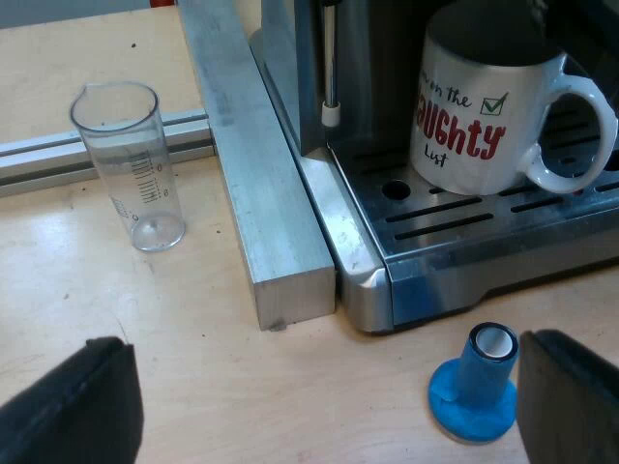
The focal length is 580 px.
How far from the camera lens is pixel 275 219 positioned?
0.377 m

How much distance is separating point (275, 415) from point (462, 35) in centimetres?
24.3

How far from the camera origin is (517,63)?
1.025 ft

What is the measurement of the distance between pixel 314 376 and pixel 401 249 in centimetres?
9.4

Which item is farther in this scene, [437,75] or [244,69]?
[244,69]

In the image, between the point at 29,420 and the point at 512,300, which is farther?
the point at 512,300

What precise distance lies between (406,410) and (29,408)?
28.3 centimetres

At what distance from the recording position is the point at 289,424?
0.340 meters

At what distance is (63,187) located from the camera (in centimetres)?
47.5

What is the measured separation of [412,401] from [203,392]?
0.125m

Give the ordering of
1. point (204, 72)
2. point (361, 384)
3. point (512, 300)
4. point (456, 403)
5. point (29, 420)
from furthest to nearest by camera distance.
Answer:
point (204, 72) → point (512, 300) → point (361, 384) → point (456, 403) → point (29, 420)

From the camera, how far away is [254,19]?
57.2cm

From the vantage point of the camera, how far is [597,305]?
0.391 metres

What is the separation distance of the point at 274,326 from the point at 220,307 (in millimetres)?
41

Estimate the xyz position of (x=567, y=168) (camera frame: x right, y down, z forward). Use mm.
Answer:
(168, -53, 398)

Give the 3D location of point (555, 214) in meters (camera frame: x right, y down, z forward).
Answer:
(0.149, -0.020, 0.370)

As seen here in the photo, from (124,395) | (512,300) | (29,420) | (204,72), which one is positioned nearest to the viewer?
(29,420)

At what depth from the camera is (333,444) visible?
0.332 meters

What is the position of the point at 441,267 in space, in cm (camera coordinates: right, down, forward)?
(7.4, 1.2, 34.8)

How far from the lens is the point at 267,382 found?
358mm

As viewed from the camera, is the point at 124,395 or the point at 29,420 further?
the point at 124,395

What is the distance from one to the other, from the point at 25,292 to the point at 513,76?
0.341 metres

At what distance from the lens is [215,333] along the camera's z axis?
15.04 inches
